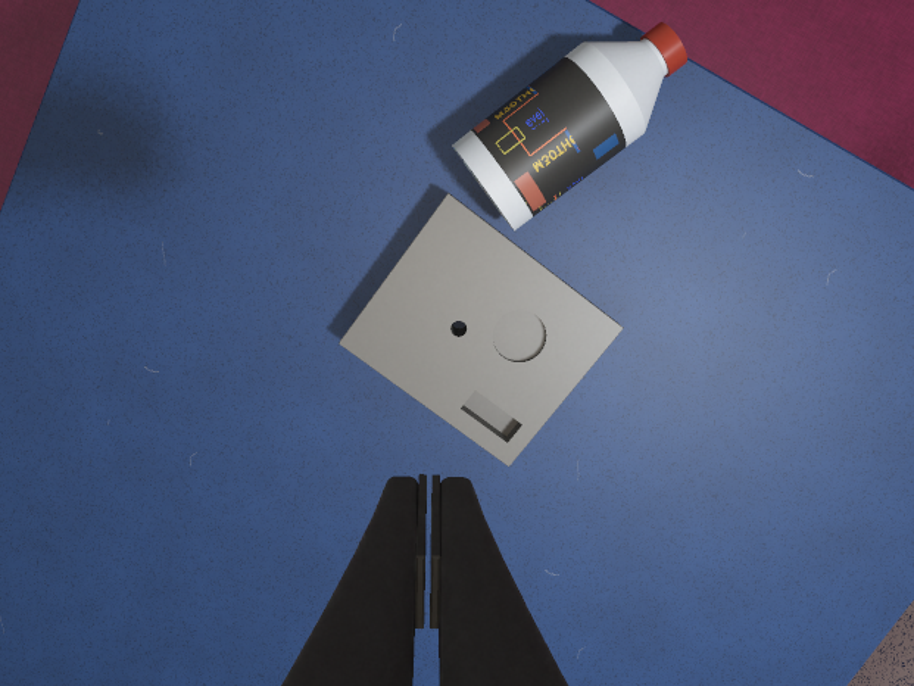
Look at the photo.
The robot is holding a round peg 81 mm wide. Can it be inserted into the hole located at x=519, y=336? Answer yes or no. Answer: No
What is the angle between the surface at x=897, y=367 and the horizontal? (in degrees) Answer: 0
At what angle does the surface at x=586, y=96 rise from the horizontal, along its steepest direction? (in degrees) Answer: 11
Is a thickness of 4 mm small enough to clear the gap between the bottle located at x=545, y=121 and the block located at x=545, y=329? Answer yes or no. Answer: Yes
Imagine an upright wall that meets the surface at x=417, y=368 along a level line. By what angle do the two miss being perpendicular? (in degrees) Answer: 0
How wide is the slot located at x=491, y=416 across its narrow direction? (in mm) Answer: 17
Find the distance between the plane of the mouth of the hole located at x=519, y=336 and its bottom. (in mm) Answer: 5
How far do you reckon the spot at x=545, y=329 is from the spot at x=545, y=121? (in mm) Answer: 140
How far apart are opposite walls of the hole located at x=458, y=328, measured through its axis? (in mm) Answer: 11
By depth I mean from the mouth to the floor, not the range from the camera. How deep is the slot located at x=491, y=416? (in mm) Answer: 14
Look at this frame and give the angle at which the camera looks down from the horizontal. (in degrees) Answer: 78
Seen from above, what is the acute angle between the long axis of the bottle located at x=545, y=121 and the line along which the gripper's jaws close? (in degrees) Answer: 38
